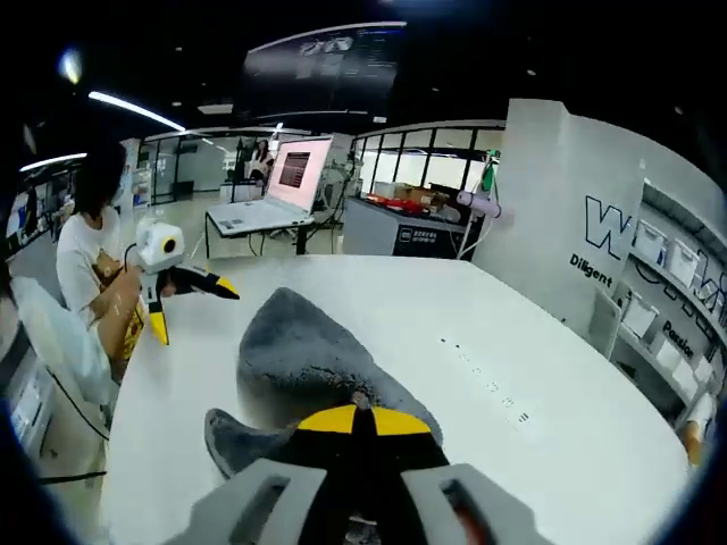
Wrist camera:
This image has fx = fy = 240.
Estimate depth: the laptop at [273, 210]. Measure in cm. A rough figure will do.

67 centimetres

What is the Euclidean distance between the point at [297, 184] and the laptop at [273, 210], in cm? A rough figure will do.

11 centimetres

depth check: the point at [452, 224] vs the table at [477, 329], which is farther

the point at [452, 224]

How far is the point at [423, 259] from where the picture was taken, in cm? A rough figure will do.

95 centimetres

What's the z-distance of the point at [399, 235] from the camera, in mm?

2210 millimetres

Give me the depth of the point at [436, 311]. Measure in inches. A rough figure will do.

22 inches

